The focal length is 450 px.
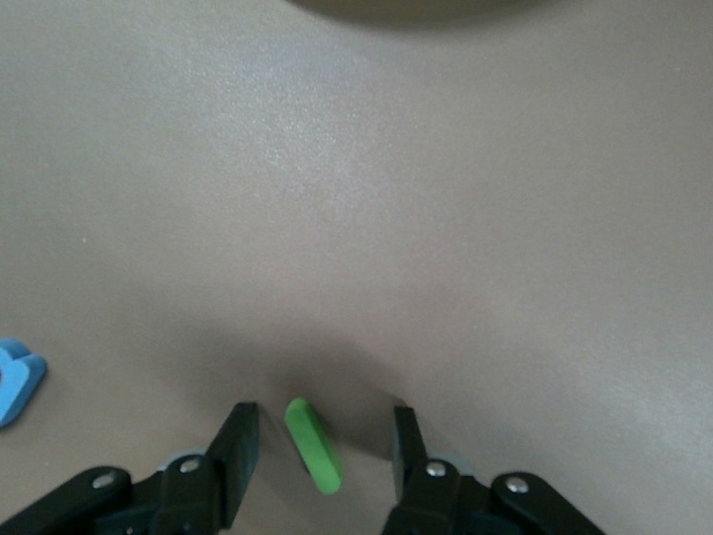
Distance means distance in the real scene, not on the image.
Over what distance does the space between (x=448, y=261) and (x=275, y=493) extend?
0.334 ft

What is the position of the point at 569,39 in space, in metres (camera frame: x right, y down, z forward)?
(0.073, -0.079, 0.153)

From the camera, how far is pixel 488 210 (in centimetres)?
15.4

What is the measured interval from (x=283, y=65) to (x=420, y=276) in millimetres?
87

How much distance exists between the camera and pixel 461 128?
0.154 metres

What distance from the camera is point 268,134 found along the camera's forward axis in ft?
0.504

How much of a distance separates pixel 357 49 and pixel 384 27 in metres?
0.012

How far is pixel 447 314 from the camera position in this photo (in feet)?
0.509

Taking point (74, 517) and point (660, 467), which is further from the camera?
point (660, 467)

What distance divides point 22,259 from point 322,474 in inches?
5.03

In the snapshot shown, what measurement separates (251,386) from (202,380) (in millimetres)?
17

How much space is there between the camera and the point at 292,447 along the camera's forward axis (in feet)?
0.512

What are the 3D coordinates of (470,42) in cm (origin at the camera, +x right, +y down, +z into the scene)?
(3.9, -7.8, 15.3)

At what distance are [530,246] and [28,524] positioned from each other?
156 mm

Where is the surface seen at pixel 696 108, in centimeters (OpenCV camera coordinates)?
(11.8, -5.5, 15.4)

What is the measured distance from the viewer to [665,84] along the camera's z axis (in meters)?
0.153

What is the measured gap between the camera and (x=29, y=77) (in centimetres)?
15.3

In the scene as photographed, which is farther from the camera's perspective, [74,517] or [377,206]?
[377,206]

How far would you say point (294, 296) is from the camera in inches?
6.10

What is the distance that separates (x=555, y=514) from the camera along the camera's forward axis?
9.6 cm

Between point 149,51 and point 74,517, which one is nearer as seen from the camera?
point 74,517
